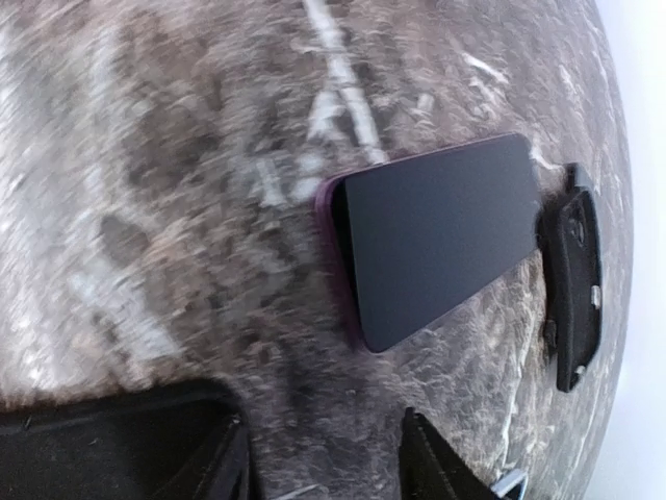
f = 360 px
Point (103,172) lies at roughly 3.5 inches from the camera.
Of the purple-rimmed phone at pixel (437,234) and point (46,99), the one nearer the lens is point (46,99).
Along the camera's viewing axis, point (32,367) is 3.1 inches out.
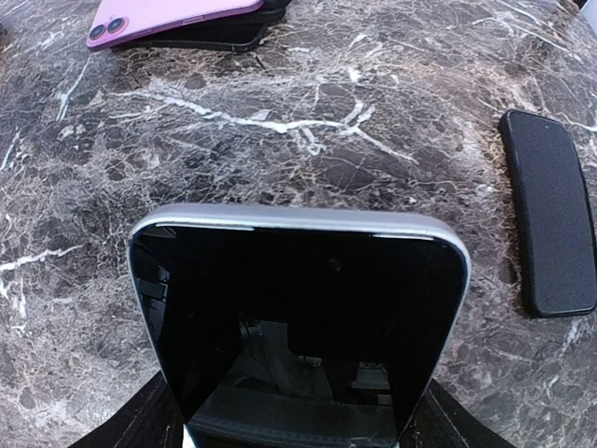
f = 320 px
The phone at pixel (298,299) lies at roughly 2.7 inches from the camera.
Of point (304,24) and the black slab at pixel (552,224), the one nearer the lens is the black slab at pixel (552,224).
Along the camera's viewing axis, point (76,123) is 8.0 inches out.
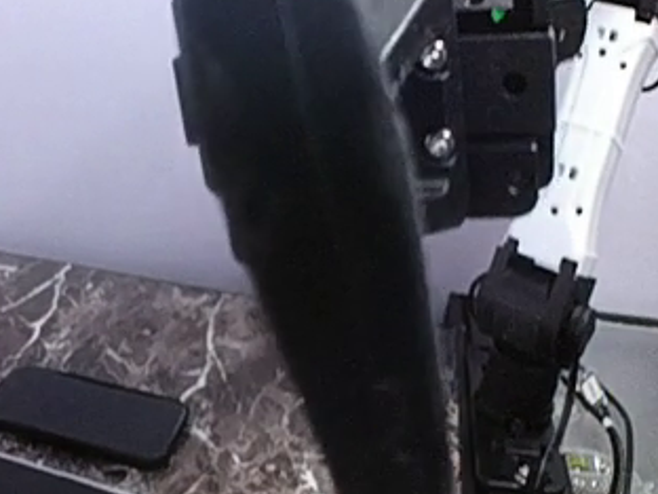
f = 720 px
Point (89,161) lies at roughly 30.8 inches from the camera.
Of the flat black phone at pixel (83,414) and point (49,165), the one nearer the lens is the flat black phone at pixel (83,414).
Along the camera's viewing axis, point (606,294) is 30.3 inches out.
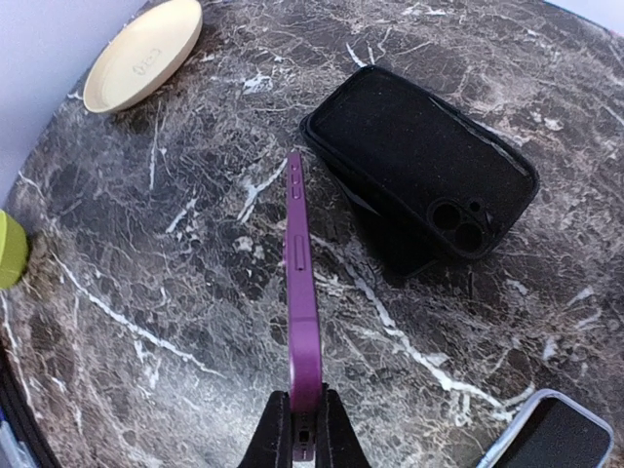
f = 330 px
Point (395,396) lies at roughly 7.2 inches from the camera.
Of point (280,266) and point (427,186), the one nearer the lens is point (427,186).
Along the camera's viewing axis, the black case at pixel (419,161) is 7.6 inches out.
